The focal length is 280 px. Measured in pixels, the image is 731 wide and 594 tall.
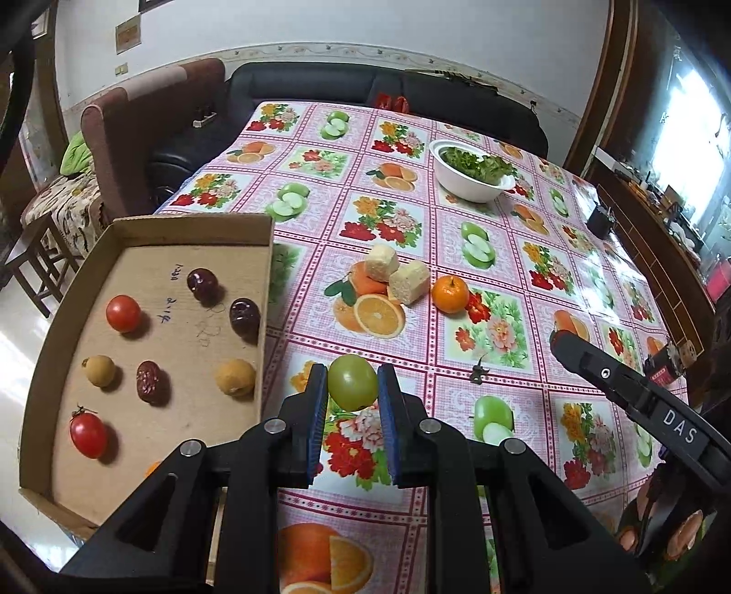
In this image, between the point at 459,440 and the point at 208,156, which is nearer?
the point at 459,440

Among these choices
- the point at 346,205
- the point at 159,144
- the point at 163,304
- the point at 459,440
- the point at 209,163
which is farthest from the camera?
the point at 159,144

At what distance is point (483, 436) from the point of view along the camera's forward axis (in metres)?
0.186

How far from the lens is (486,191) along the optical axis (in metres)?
0.355

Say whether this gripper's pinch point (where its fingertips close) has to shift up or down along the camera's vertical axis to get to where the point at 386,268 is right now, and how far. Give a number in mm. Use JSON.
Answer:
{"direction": "up", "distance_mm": 63}

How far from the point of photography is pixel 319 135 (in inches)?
17.84

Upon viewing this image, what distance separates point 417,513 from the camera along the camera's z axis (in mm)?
146

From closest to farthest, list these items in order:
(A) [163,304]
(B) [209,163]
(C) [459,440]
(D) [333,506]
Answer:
(C) [459,440] < (D) [333,506] < (A) [163,304] < (B) [209,163]

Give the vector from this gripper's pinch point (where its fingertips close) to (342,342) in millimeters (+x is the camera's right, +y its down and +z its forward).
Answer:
(-7, 0, 99)

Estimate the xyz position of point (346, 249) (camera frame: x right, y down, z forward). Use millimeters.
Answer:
(-6, -54, 300)

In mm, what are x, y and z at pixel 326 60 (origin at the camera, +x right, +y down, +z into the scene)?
(-145, -1391, 1193)

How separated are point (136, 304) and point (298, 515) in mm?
207

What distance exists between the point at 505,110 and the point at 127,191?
1.969 m

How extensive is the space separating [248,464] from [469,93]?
5.573ft

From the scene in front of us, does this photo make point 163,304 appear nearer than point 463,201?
Yes

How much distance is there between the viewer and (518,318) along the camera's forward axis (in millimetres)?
267

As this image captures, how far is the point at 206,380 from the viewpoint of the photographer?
18.3 cm

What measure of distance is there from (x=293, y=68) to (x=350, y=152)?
1267 mm

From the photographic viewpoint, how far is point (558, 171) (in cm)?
50.6

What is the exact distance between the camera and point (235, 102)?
1.183 metres

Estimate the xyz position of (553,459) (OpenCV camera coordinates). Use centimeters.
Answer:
(17.6, 13.9, 16.9)

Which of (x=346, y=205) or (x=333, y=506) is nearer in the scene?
(x=333, y=506)

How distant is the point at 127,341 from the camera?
186 mm

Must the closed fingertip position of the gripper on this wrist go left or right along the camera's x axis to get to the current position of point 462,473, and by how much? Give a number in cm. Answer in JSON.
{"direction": "right", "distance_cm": 2.9}

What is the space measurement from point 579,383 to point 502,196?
356 mm

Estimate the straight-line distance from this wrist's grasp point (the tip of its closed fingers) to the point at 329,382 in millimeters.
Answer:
14

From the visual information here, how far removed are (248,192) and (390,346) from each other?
279mm
